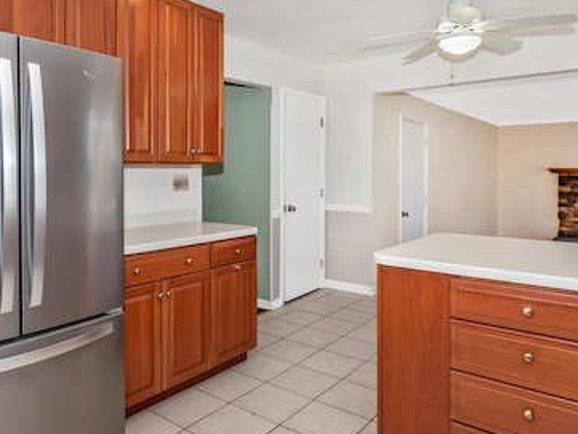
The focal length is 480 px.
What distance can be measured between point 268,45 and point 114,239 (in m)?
2.73

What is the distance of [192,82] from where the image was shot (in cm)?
304

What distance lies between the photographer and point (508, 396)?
2.00m

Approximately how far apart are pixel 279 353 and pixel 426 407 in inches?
60.3

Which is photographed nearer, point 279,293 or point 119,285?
point 119,285

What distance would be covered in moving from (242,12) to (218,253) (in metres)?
1.69

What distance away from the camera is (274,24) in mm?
3538

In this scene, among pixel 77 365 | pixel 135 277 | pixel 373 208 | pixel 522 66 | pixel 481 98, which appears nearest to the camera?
pixel 77 365

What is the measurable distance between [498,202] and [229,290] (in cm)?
644

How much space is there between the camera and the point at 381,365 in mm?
2284

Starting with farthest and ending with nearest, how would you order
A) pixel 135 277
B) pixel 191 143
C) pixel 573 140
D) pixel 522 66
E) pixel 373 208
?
pixel 573 140 → pixel 373 208 → pixel 522 66 → pixel 191 143 → pixel 135 277

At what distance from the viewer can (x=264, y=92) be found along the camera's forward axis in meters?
4.31

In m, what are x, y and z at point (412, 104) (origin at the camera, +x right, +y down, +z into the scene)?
(1.36, -1.28, 5.47)

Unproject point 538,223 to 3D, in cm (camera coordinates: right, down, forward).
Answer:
(380, 5, 794)

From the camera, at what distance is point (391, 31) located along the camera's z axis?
382cm

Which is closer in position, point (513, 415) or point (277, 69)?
point (513, 415)

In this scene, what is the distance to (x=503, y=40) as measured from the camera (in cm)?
289

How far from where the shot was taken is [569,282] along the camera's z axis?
6.05 feet

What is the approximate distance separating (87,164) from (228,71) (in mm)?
2241

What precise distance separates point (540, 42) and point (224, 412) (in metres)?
3.53

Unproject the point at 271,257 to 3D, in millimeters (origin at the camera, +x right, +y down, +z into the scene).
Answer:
(-182, 352, 4460)

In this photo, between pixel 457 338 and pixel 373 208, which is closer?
pixel 457 338

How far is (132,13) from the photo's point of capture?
2.59 metres
